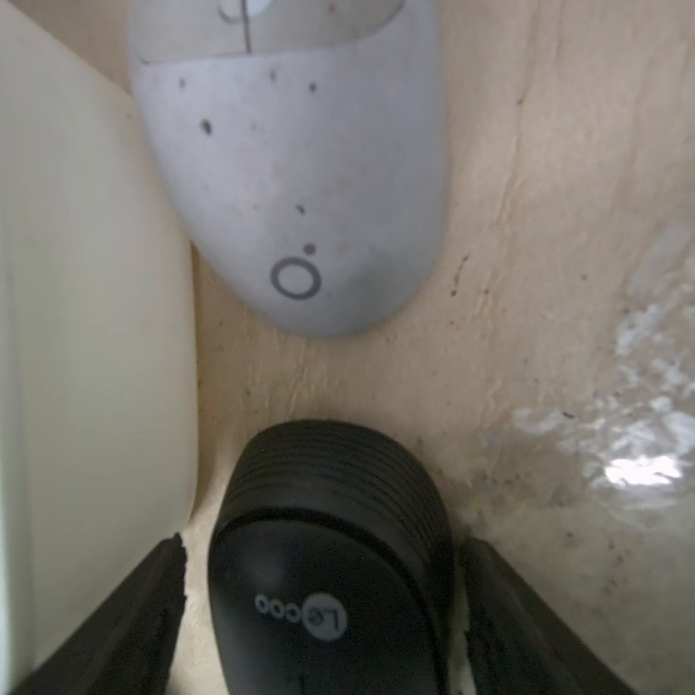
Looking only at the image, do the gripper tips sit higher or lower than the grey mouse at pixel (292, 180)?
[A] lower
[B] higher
[A] lower
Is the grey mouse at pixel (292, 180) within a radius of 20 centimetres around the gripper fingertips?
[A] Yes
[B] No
[A] Yes
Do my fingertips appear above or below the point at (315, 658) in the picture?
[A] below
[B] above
[B] above
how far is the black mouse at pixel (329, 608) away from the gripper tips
1.1 centimetres.
